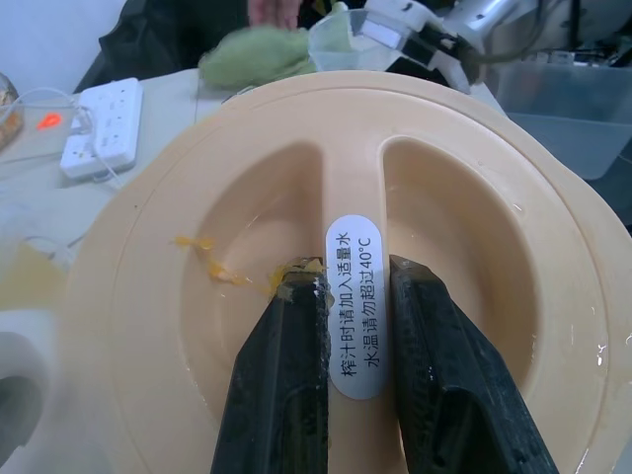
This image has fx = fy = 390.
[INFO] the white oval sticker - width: 12 mm
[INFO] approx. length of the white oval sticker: 42 mm
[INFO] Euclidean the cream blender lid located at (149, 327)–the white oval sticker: 50 mm
